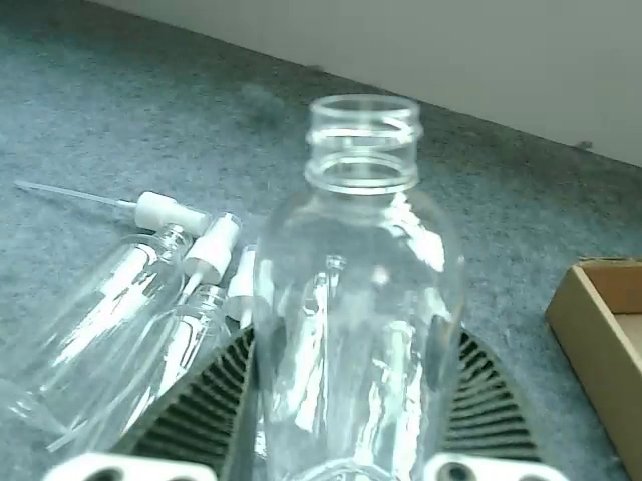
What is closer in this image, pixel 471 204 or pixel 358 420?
pixel 358 420

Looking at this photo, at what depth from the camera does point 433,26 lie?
1.359 feet

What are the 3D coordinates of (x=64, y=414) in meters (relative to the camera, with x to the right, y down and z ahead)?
(-0.116, 0.075, 0.196)

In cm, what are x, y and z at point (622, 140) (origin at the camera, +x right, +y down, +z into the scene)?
(25.2, -8.7, 39.6)

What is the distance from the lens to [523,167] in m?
0.380

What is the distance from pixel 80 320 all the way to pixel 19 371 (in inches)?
1.32

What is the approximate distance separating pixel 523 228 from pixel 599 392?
0.436 ft

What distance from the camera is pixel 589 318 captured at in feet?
0.731

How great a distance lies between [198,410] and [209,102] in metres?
0.372

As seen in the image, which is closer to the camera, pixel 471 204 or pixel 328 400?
pixel 328 400

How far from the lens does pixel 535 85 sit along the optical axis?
0.404 meters

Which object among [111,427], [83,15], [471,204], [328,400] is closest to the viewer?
[328,400]

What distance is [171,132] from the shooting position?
1.217ft

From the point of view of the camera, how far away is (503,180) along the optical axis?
14.31 inches

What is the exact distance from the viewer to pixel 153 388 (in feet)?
0.681

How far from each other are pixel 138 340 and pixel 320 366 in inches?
6.21

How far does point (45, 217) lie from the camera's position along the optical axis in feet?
0.935

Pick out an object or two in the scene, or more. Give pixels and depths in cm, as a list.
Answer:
- open-necked bottle [357, 291]: 9.8 cm
